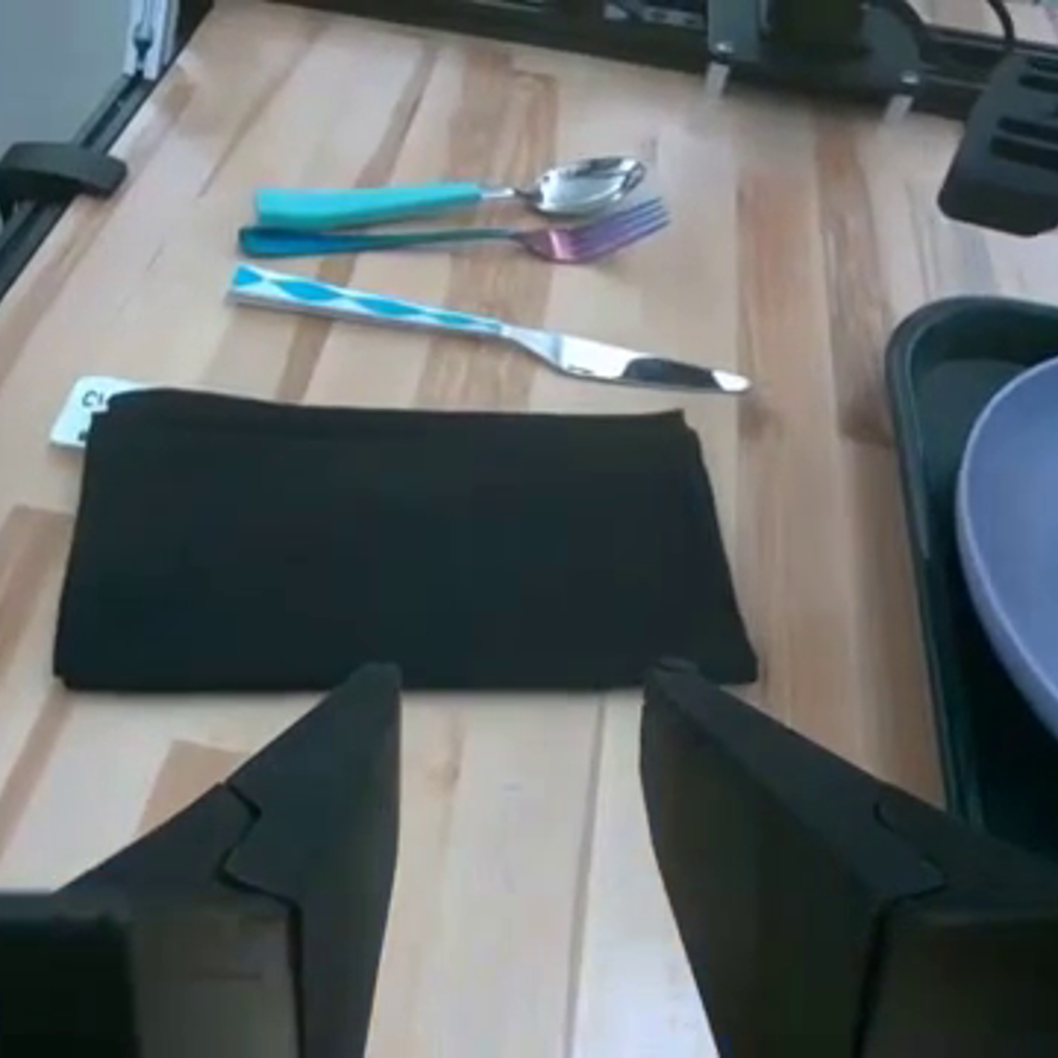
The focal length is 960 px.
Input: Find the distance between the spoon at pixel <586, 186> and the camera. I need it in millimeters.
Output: about 465 millimeters
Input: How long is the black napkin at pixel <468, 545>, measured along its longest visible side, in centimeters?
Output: about 23.1 centimeters
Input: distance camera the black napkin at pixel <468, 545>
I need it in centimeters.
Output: about 34.5 centimeters
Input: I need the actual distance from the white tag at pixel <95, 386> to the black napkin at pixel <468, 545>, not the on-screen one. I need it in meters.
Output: about 0.165 meters
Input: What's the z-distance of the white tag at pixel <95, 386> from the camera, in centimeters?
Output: about 38.1 centimeters
